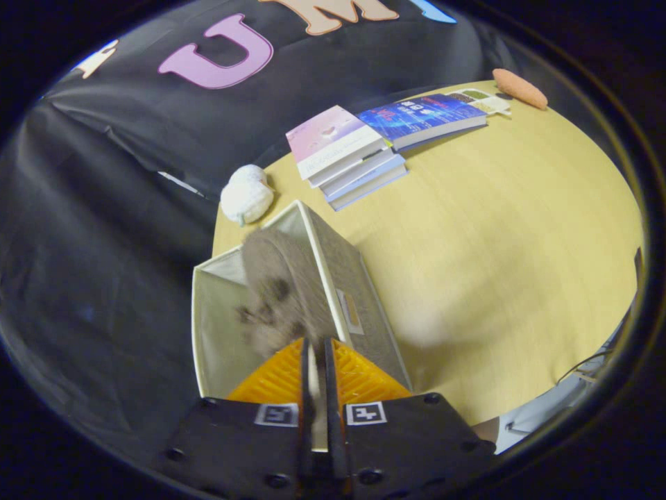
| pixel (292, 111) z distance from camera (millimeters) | 636 |
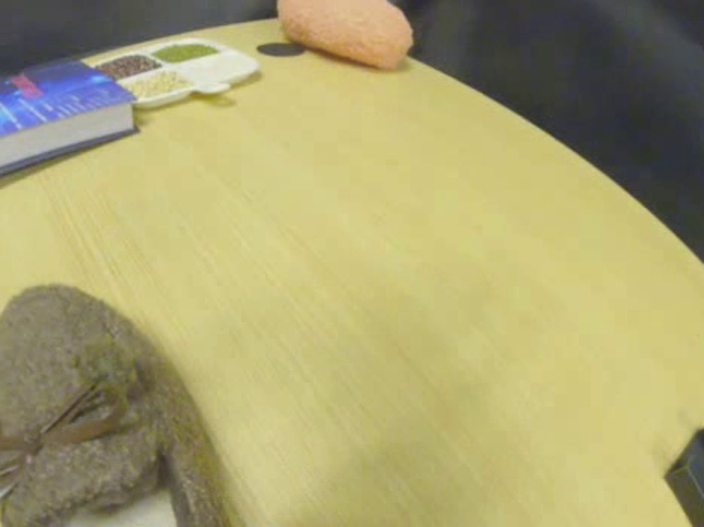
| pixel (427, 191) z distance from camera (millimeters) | 392 |
